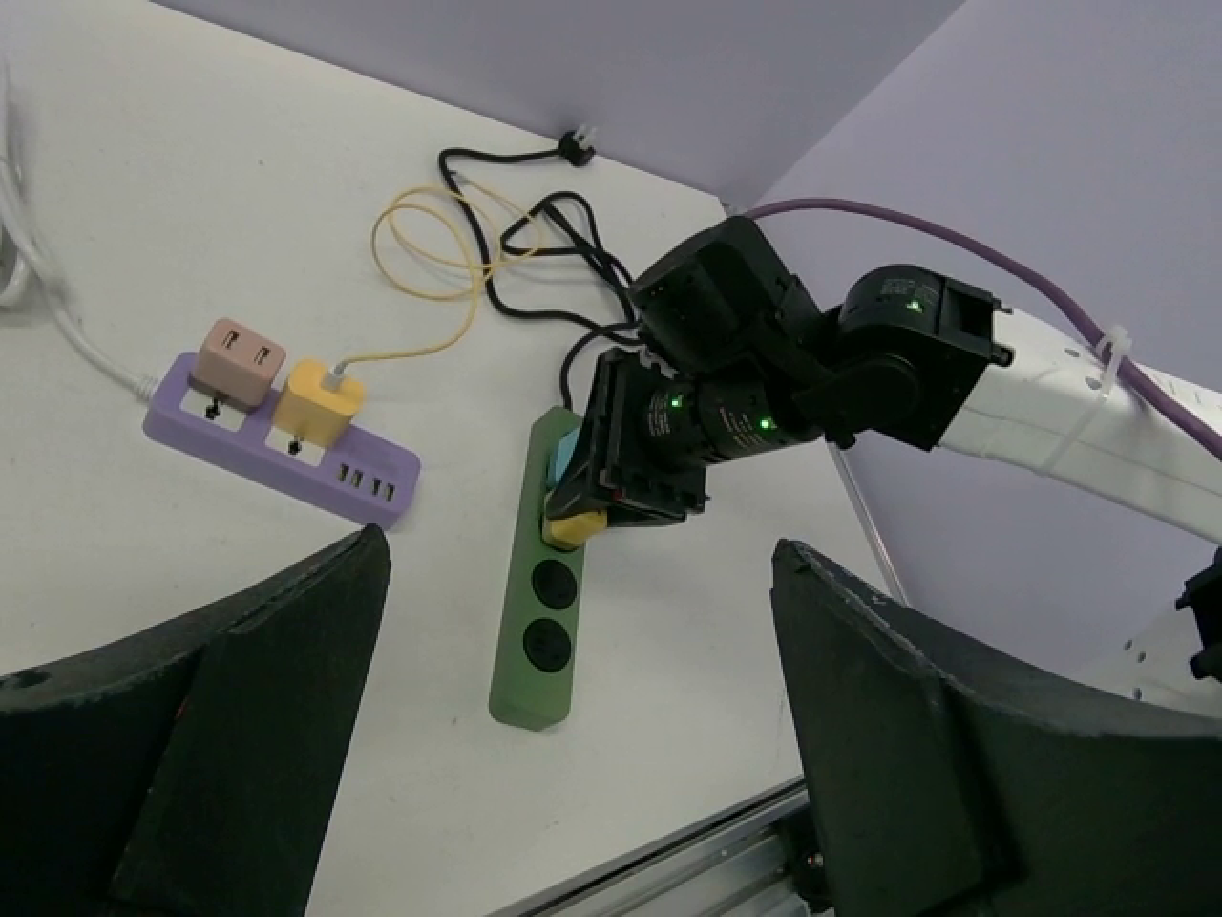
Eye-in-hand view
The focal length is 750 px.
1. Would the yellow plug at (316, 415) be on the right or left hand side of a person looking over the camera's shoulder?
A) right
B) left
B
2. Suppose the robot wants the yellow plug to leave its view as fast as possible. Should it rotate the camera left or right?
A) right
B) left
A
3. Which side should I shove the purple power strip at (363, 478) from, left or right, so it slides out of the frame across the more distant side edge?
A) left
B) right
A
